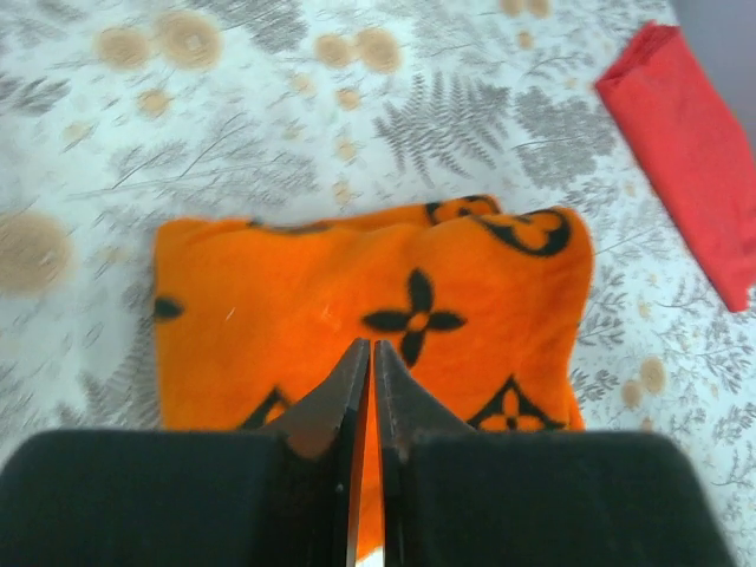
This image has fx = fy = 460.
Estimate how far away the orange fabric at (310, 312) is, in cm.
26.3
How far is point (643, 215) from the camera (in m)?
0.497
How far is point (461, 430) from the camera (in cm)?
8.0
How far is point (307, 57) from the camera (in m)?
0.346
